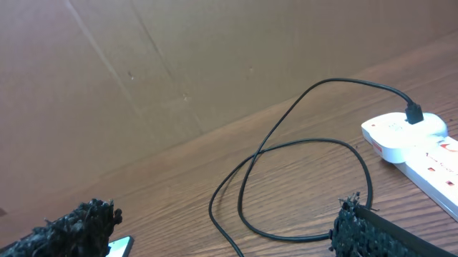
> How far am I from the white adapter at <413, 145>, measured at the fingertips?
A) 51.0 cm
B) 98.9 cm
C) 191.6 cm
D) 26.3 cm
D)
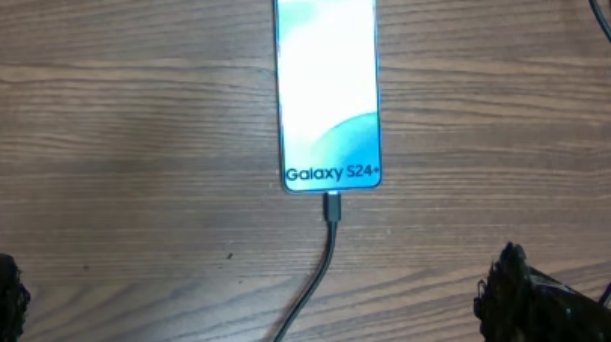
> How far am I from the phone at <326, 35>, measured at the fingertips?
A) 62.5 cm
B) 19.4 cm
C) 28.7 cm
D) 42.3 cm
C)
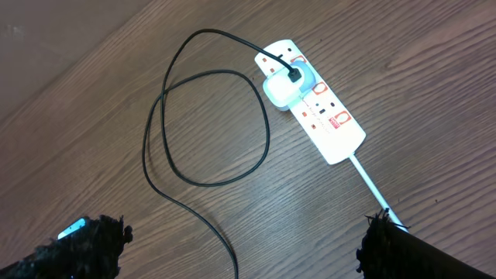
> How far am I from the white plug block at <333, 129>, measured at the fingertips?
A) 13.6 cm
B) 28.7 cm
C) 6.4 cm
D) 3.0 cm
B)
